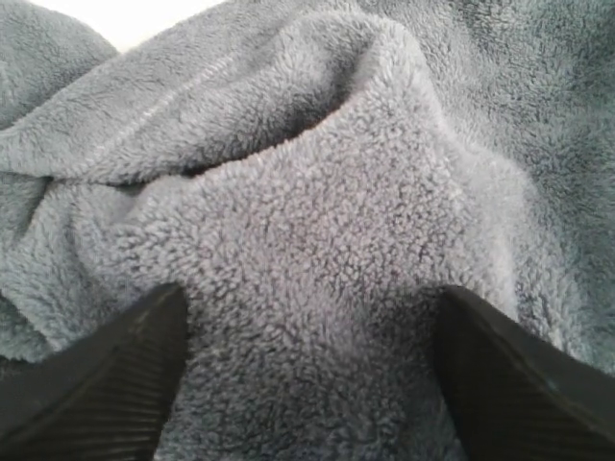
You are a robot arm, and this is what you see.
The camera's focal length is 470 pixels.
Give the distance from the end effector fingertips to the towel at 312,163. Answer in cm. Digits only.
4.6
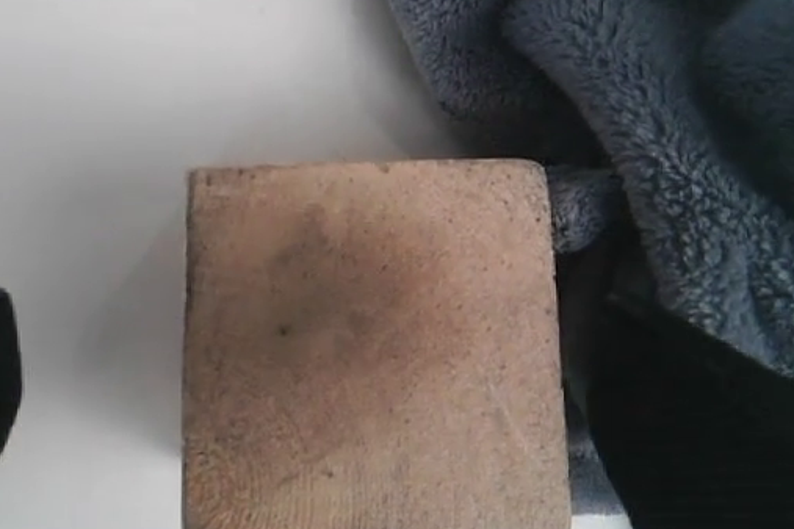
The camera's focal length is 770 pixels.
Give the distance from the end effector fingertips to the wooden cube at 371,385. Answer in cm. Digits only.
3.9
